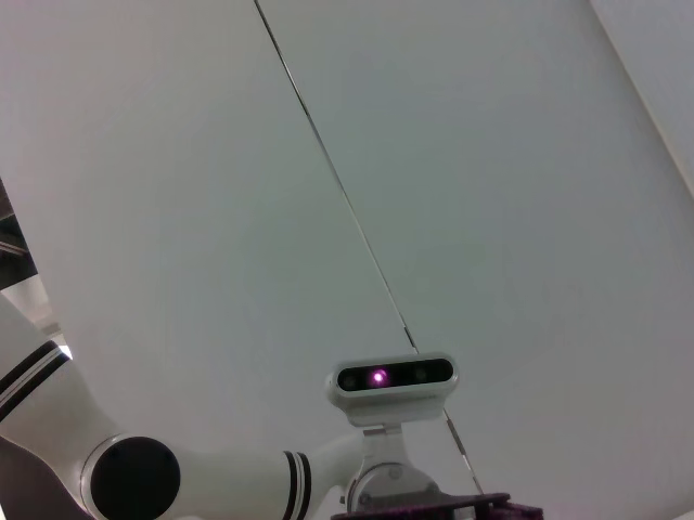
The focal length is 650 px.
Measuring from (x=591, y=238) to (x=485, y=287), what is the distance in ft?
0.508

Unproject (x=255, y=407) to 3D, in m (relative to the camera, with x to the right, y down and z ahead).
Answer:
(-0.130, 0.193, 0.868)

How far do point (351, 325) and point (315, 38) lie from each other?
391mm

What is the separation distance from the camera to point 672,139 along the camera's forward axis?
0.860 m

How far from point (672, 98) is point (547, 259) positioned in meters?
0.256

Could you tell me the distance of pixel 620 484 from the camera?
845mm

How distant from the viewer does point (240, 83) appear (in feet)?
2.908

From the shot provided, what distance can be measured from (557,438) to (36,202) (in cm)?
74.5

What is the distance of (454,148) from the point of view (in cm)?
87.7

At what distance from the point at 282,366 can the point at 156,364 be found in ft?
0.548

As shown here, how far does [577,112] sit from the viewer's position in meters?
0.884

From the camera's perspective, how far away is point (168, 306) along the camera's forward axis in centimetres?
87.2

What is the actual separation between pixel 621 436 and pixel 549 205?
31.2 centimetres

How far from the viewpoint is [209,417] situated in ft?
2.846

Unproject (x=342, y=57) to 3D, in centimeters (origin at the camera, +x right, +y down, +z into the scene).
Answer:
(-1.6, -27.5, 88.8)

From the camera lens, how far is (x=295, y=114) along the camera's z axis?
870mm

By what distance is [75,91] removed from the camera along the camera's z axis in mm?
880

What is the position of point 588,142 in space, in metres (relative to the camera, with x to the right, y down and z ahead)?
(0.312, -0.160, 0.883)
